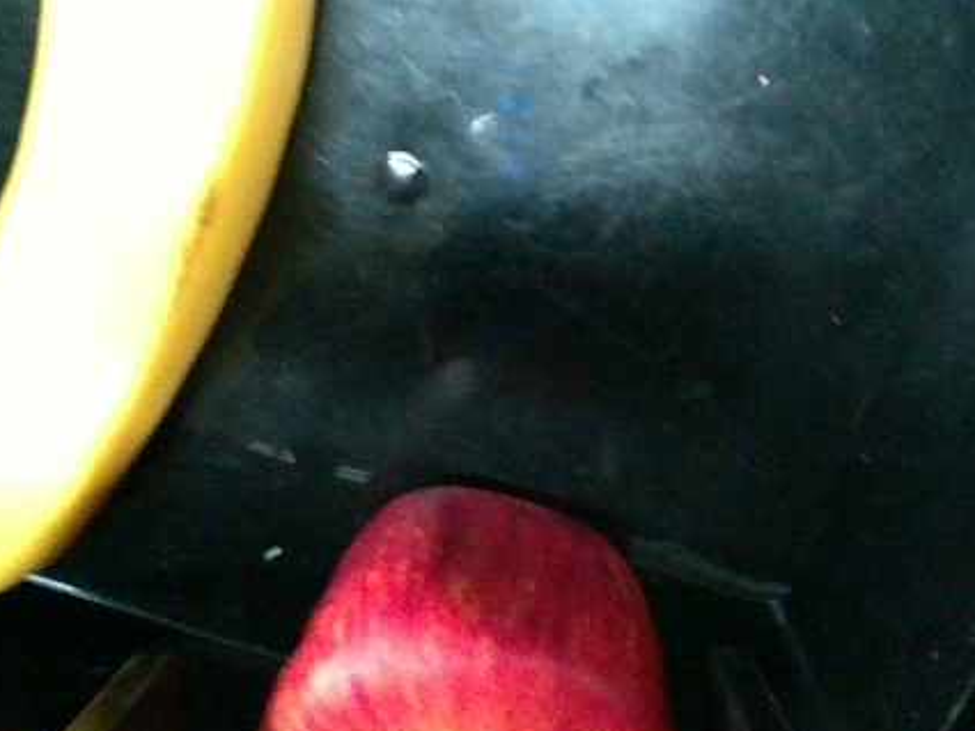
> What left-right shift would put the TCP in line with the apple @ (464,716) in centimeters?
0.5 centimetres to the right
